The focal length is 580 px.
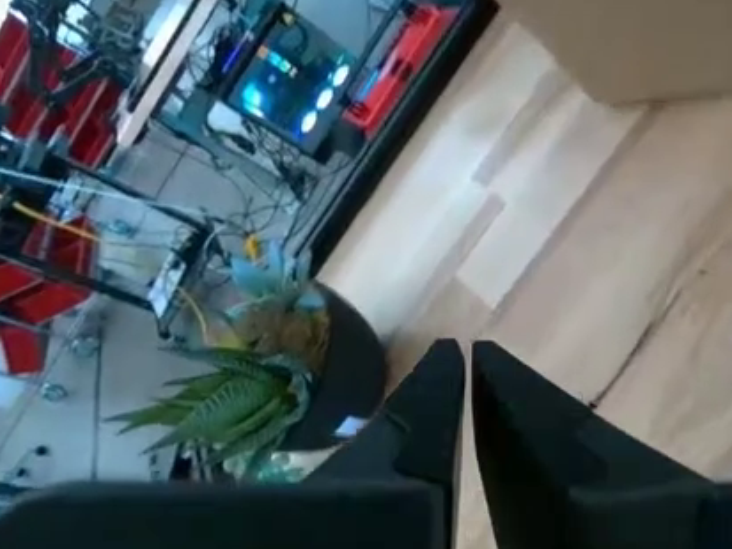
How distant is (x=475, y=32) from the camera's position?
1.395 feet

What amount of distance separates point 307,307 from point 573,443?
247 millimetres

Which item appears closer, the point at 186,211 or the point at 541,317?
the point at 541,317

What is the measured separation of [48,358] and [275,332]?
3.640 metres

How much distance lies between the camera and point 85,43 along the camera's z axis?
2.718m

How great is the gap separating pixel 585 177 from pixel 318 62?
2.467m

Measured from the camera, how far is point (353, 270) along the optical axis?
43.3 cm

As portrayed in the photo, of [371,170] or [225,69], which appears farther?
[225,69]

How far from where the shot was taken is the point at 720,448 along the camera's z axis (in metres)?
0.186

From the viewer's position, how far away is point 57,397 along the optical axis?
3330 mm

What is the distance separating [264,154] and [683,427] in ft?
9.414

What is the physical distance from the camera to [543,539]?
6.3 centimetres

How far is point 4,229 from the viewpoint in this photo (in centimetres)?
270.7

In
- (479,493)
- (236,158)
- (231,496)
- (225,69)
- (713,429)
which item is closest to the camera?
(231,496)

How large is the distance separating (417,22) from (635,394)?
1.545m

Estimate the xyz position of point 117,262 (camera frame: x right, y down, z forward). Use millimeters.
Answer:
(-1335, -63, 3233)

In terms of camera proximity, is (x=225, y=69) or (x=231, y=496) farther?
(x=225, y=69)

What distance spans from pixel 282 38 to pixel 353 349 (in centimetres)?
246.2

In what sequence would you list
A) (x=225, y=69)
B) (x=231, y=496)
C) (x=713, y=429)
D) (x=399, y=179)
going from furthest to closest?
(x=225, y=69) > (x=399, y=179) > (x=713, y=429) > (x=231, y=496)

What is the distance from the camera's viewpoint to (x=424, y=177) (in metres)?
0.404

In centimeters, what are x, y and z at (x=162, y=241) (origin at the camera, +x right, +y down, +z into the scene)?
(-109.5, -17.8, 321.6)

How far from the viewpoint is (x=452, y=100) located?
0.416m

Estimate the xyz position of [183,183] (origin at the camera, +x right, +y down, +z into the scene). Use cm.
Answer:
(-98.7, -49.9, 322.8)
